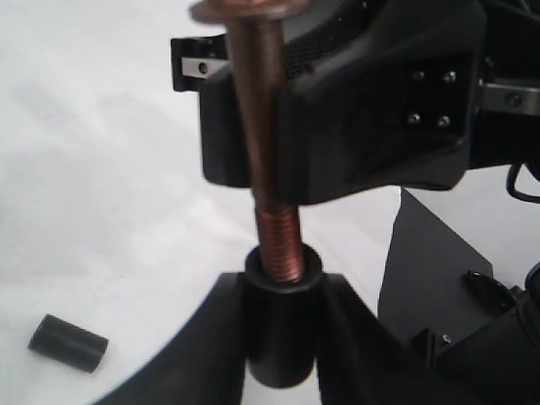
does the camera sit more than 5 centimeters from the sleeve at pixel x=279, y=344 yes
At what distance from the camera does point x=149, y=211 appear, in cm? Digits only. 34.1
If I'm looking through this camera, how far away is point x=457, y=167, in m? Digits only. 0.114
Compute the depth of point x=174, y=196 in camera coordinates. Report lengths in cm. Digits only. 36.6
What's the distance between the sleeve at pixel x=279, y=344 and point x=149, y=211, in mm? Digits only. 253
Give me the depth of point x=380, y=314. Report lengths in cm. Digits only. 41.4
